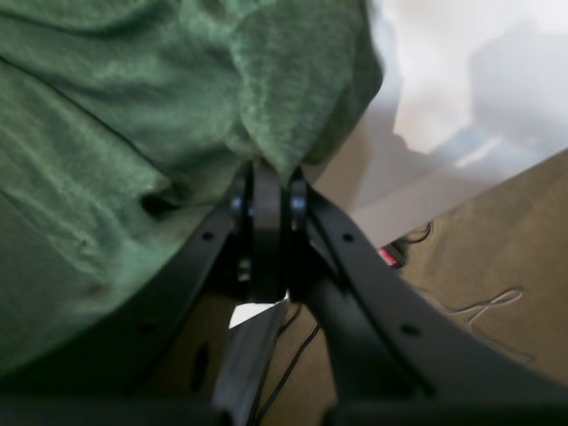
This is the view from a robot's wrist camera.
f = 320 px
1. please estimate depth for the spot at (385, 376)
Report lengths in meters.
Roughly 0.056 m from the viewpoint.
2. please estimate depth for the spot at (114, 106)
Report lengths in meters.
Roughly 0.168 m from the viewpoint.
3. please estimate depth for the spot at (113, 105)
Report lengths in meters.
Roughly 0.167 m from the viewpoint.
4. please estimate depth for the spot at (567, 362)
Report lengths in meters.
Roughly 1.031 m from the viewpoint.
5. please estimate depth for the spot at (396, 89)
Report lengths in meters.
Roughly 0.144 m from the viewpoint.
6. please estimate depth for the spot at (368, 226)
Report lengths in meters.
Roughly 0.183 m from the viewpoint.
